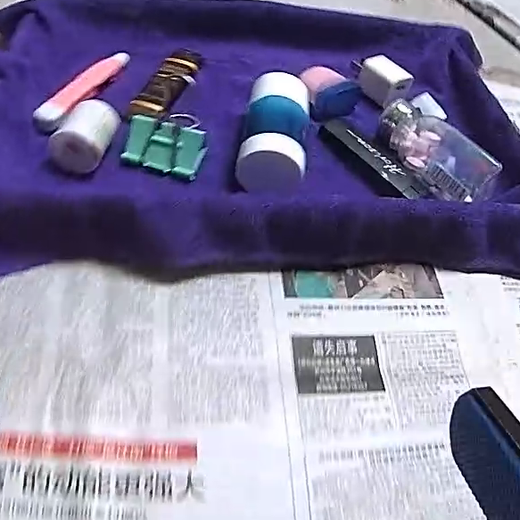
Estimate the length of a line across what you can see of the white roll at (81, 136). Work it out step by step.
Physical span ~ 4.4 cm
Endpoints: (63, 170), (102, 100)
Span in pixels = sqrt((102 - 63)**2 + (170 - 100)**2) = 80 px
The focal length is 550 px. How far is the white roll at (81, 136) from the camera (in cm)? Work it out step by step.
Distance from the camera = focal length * physical span / span in pixels = 550 * 4.4 / 80 = 30.2 cm
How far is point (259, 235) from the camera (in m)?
0.257
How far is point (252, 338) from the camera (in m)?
0.246
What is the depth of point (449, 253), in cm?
28.0
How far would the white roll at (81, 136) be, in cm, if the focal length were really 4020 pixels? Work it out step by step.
Distance from the camera = focal length * physical span / span in pixels = 4020 * 4.4 / 80 = 221.1 cm
